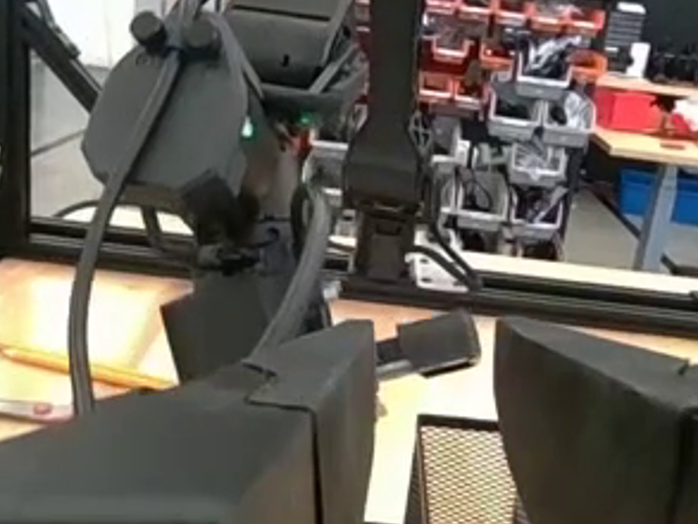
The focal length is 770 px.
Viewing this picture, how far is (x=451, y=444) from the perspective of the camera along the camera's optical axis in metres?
0.352

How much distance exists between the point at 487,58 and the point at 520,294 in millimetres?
1560

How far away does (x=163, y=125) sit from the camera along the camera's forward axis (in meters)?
0.297

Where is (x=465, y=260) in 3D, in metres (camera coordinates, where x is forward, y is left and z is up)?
(0.757, -0.115, 0.002)

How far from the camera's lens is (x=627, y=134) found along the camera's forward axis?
2357 mm

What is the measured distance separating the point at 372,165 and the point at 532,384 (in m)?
0.600

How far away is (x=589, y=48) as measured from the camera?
6.946 feet

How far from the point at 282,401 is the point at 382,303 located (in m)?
0.666

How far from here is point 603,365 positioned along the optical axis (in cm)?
7.7

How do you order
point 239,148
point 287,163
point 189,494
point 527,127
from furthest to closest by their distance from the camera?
point 527,127
point 287,163
point 239,148
point 189,494

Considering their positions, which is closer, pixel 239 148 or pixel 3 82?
pixel 239 148

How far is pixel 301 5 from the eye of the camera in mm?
387

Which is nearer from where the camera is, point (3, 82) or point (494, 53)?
point (3, 82)

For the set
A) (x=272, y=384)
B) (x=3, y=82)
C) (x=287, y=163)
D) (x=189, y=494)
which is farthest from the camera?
(x=3, y=82)

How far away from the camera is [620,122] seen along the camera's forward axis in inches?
94.87

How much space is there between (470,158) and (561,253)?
0.397m

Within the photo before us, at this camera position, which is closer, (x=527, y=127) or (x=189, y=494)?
(x=189, y=494)

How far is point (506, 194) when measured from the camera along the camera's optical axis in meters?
2.256

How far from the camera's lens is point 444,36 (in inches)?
85.97

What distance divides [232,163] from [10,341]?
37.1 cm

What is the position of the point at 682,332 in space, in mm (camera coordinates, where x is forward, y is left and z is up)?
(728, -315, -66)

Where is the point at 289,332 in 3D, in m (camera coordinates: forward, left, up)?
(0.300, 0.023, -0.027)

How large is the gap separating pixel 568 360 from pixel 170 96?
249mm
